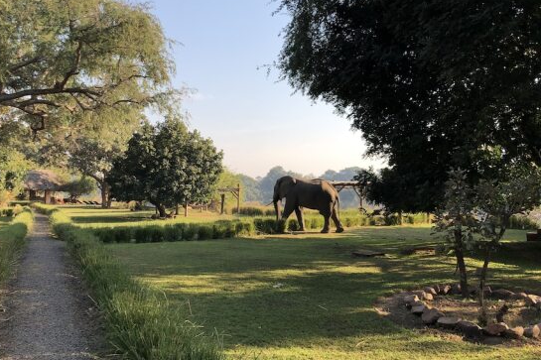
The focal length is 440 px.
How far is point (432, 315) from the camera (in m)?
5.543
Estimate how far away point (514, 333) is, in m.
4.977
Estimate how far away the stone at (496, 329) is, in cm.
502.0
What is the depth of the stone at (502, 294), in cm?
695.1
